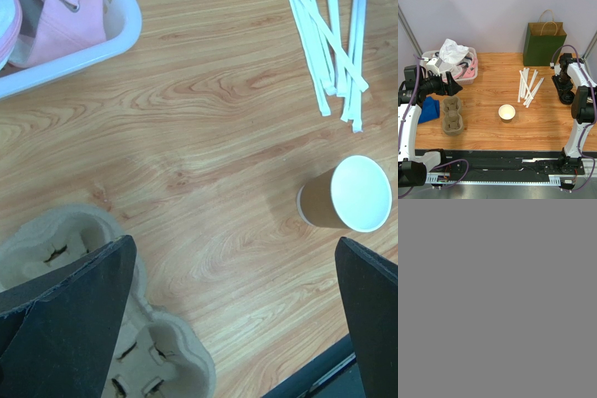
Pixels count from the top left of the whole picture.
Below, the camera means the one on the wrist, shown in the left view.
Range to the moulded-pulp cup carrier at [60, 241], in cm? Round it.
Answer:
Around 31 centimetres.
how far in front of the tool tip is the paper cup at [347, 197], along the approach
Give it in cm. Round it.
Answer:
19 centimetres in the pointing direction.
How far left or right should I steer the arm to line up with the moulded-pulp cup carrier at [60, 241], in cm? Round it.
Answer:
15 centimetres to the left, approximately.
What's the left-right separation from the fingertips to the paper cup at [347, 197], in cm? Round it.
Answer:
Something like 12 centimetres to the right.
